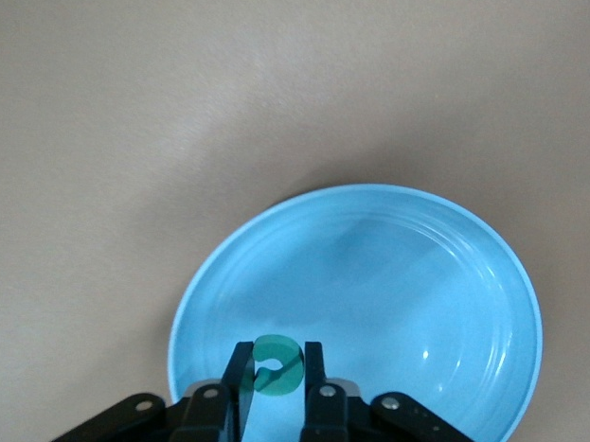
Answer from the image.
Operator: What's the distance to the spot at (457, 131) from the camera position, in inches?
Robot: 8
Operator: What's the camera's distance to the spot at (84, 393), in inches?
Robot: 8
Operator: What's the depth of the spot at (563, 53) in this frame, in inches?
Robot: 7
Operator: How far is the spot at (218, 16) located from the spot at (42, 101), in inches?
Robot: 4
